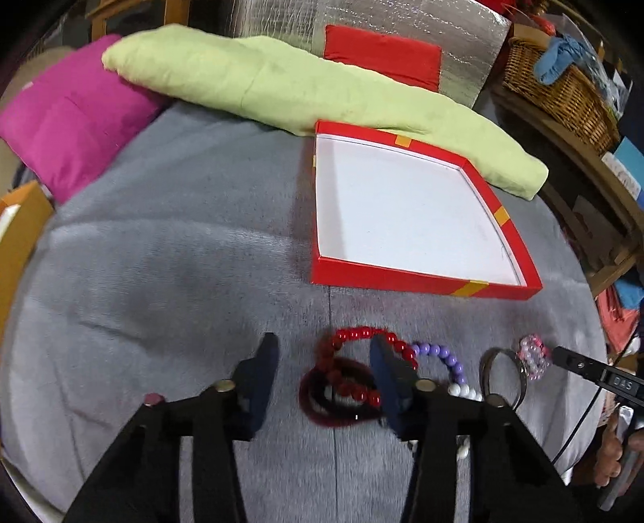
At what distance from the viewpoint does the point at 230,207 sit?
0.215m

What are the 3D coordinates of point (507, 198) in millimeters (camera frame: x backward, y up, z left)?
(-373, 156, -374)

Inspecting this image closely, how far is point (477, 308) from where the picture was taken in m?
0.198

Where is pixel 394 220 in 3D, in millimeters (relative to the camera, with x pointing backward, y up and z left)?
(-235, 56, -73)

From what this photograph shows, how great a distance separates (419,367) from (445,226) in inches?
6.50

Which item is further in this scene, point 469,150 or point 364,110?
point 469,150

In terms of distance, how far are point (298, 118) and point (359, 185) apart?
0.146 metres

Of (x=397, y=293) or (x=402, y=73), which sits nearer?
(x=397, y=293)

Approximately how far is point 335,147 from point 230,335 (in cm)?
28.0

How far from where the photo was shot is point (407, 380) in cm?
8.1

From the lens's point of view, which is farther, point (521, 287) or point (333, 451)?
point (521, 287)

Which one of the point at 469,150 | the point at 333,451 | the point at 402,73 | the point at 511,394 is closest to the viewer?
the point at 333,451

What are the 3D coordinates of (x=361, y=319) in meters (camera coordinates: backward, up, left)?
(-0.175, -0.032, -0.029)

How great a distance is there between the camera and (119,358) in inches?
4.74

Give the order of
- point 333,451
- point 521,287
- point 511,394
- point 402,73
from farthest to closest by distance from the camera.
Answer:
point 402,73 > point 521,287 > point 511,394 > point 333,451

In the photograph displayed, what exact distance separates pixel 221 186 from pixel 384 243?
17.2 cm

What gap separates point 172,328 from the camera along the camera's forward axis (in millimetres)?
143

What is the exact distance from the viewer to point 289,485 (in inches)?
4.11

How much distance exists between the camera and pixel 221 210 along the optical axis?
0.211 metres

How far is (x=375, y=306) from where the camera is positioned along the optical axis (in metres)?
0.183

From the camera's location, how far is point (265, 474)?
10.6 cm

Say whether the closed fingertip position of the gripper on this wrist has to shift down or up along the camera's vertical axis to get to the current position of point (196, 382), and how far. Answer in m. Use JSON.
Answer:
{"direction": "down", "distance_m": 0.031}

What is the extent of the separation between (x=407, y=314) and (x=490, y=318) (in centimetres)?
9.7

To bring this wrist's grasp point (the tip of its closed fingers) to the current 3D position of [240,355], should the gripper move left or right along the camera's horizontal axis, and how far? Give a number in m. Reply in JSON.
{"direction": "left", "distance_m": 0.051}

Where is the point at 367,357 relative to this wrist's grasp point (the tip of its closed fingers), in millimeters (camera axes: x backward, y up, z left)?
(-29, -21, -31)

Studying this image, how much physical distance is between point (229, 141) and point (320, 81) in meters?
0.162

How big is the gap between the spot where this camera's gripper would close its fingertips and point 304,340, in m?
0.032
